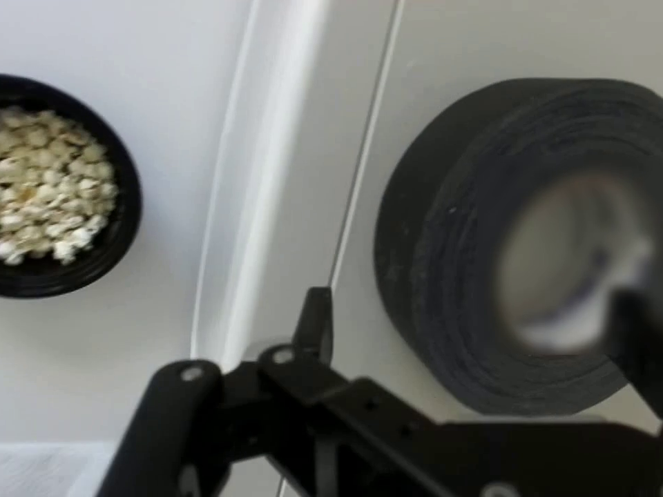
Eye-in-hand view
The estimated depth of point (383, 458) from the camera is 8.0cm.
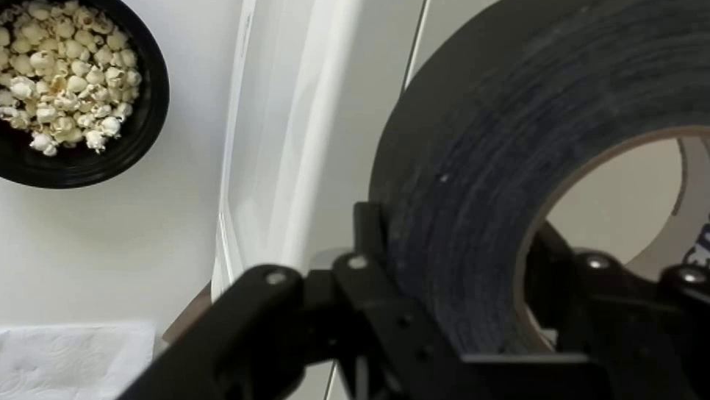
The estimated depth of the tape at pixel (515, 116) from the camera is 12.4cm.
